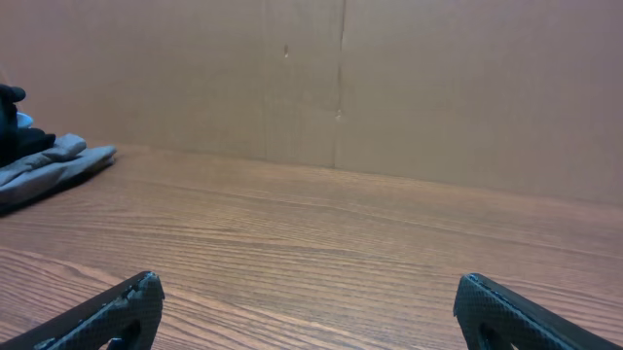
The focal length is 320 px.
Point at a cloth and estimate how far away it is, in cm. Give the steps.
Location: (40, 171)
Endpoints: (46, 150), (60, 184)
Size in pixels = √((60 - 46)² + (184 - 150)²) = 37 px
True size ≈ 6.0 cm
Depth = focal length · true size / size in pixels = 320 · 6.0 / 37 = 51.9 cm
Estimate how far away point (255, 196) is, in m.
0.537
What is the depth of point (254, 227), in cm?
45.4
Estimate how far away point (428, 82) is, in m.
0.538
